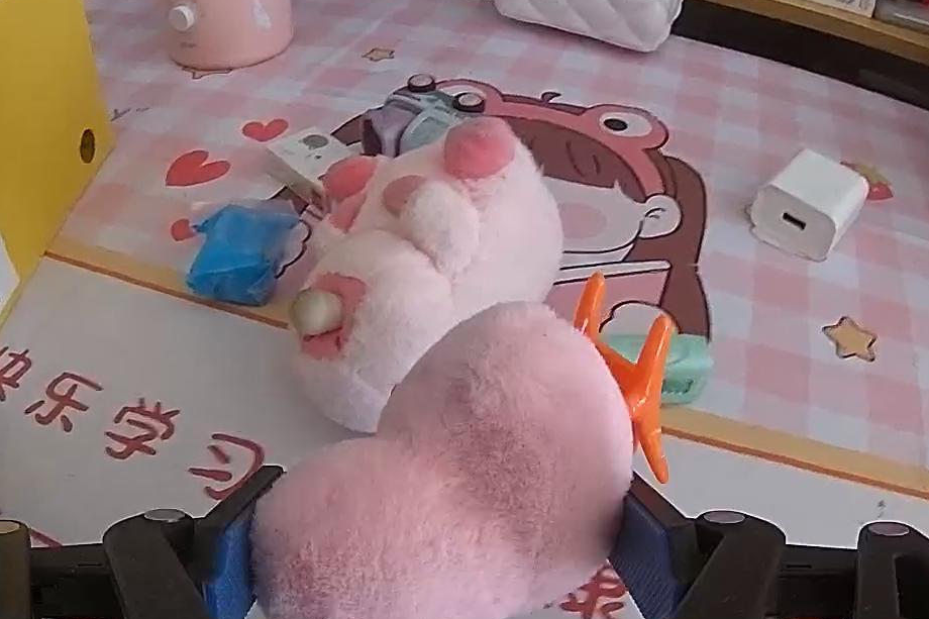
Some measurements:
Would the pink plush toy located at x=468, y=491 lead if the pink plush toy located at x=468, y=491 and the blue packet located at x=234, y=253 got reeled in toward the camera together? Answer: Yes.
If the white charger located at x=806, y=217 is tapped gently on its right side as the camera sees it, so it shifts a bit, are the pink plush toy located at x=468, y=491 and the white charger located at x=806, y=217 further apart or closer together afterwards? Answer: Closer together.
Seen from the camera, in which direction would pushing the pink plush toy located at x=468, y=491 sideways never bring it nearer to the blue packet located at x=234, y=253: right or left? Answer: Right.
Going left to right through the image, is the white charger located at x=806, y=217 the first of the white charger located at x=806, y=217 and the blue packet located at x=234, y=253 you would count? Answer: No.
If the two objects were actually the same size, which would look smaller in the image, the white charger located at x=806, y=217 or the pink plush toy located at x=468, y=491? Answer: The white charger.
